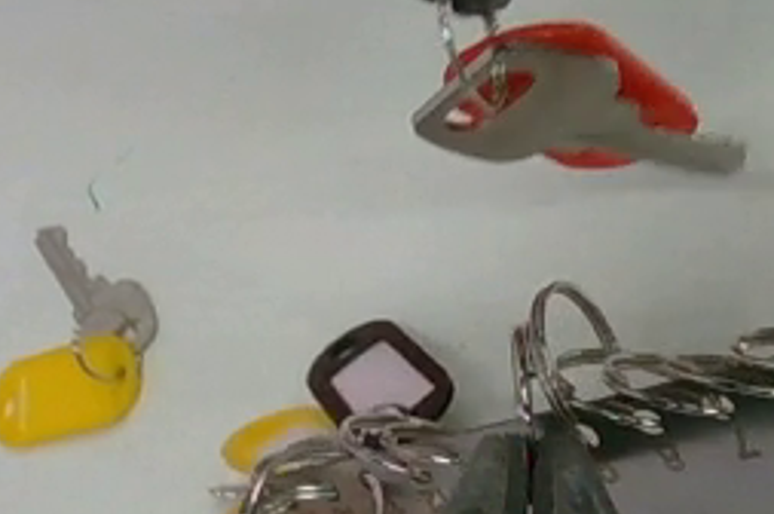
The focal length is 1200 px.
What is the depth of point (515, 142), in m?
0.149
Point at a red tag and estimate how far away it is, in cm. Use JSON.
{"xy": [570, 38], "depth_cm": 13.9}
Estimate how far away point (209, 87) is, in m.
0.291
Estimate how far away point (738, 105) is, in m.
0.226
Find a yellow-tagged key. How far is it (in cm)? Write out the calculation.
Pixel: (74, 390)
Opposite edges: (54, 349), (75, 435)
Apparent span = √((75 - 54)² + (435 - 349)²) = 89 px
Real span ≈ 2.2 cm
Distance = focal length · real span / apparent span = 1200 · 2.2 / 89 = 29.7 cm
